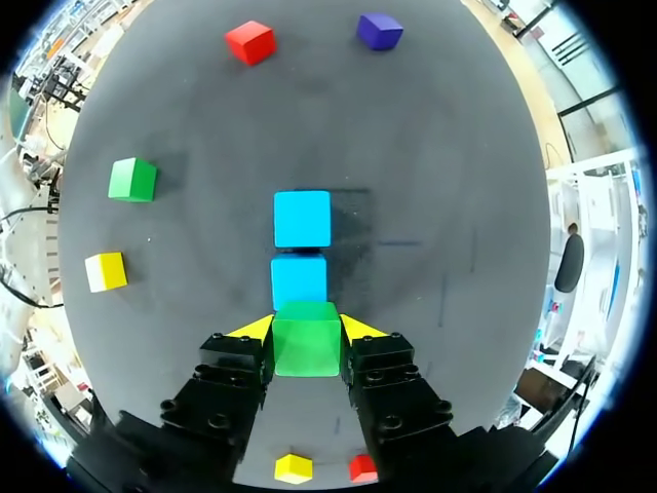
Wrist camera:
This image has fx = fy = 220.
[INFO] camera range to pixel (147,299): 14 centimetres
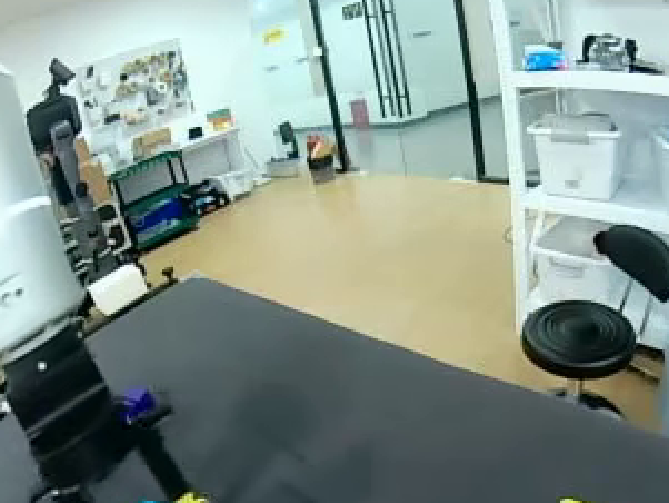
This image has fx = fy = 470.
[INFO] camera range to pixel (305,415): 46 centimetres
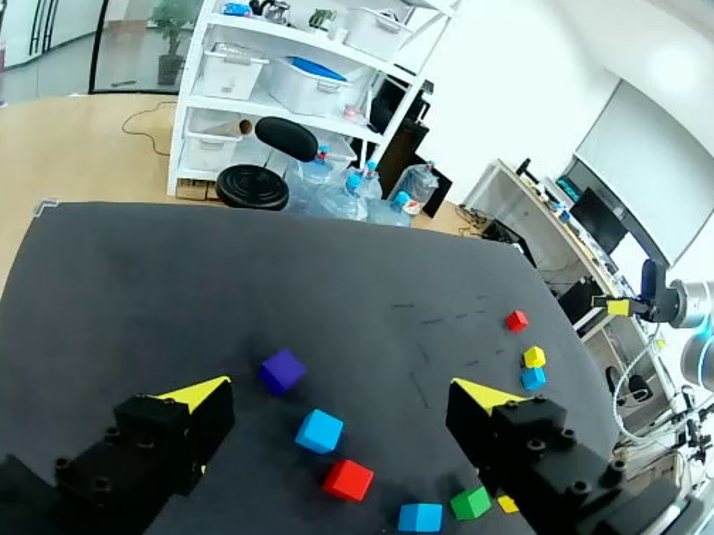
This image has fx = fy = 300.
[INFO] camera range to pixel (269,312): 32 centimetres
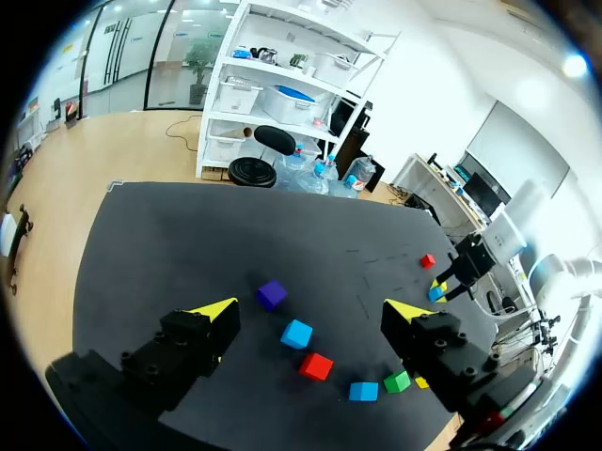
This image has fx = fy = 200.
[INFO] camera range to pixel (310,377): 21 centimetres
